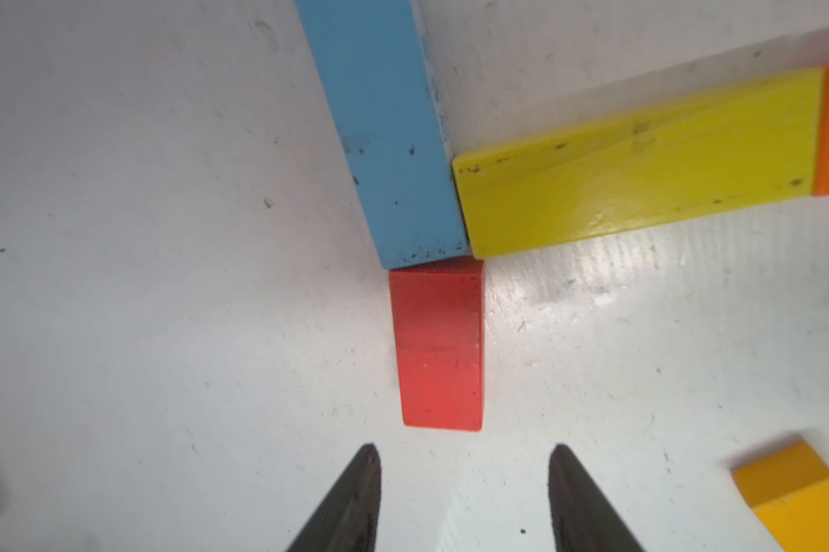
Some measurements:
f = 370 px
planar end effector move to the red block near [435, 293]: Left: 0.2 centimetres; up: 2.4 centimetres.
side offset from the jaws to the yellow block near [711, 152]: Right: 6.5 centimetres.
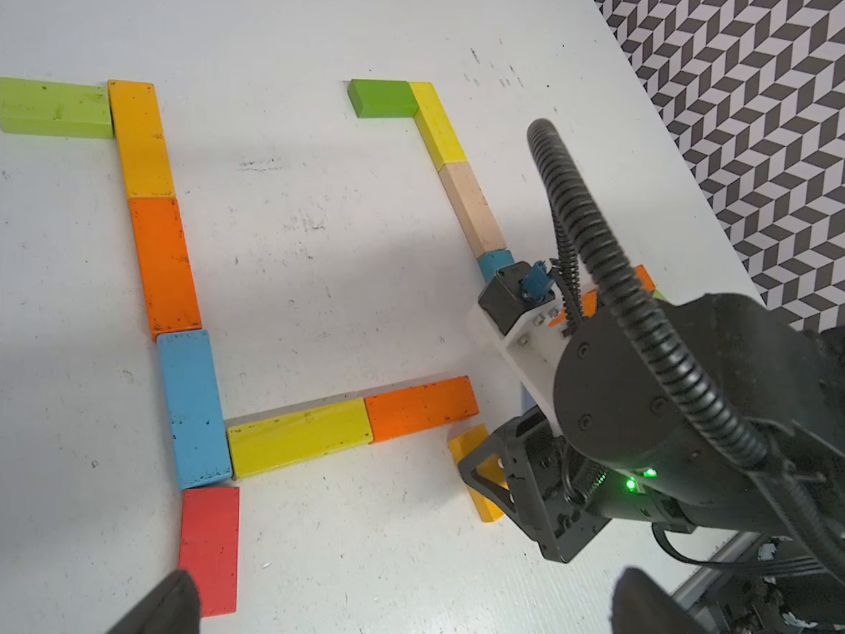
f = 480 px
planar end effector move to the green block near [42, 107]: Left: 21.8 centimetres; up: 5.6 centimetres.
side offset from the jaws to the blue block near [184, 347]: Left: 11.8 centimetres.
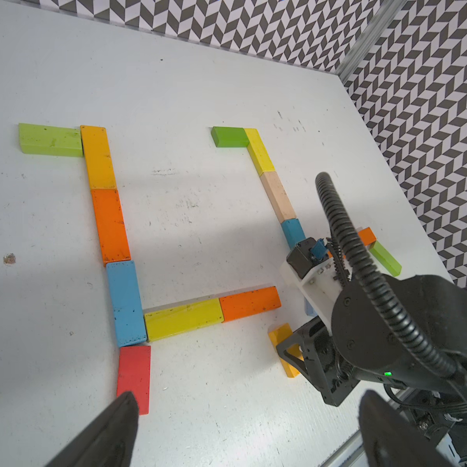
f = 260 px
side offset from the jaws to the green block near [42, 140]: Left: 22.8 centimetres.
